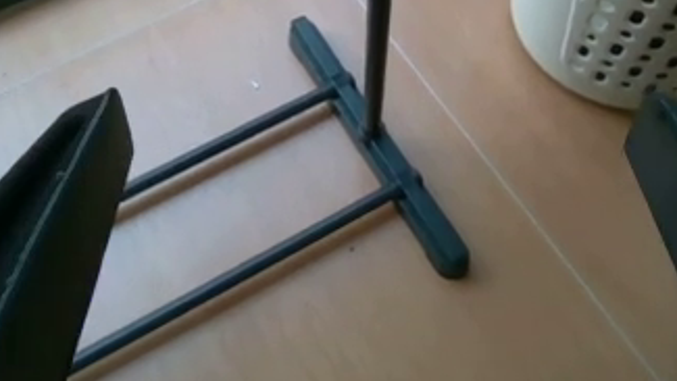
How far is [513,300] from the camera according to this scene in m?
0.776

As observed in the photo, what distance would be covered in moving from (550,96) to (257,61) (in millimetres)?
394

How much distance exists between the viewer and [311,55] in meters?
0.881

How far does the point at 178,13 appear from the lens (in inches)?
37.18

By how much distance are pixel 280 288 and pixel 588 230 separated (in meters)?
0.370

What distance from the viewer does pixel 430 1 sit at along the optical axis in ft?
3.121

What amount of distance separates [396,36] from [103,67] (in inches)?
15.87

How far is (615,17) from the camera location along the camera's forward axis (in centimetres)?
71.1

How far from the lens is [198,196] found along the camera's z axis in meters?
0.831

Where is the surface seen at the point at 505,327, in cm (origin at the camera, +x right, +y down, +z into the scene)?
(18.4, 15.2, 76.3)

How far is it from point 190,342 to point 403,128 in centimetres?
36.6

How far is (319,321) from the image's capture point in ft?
2.511

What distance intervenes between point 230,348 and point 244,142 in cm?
25.7

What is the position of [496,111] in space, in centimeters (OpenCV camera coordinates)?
(20.6, -10.3, 87.9)

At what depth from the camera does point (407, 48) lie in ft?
3.011

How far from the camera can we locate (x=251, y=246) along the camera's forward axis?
80.5cm

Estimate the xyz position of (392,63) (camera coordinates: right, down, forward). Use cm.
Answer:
(7.3, -17.2, 90.9)

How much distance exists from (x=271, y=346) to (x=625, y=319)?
39.5 centimetres
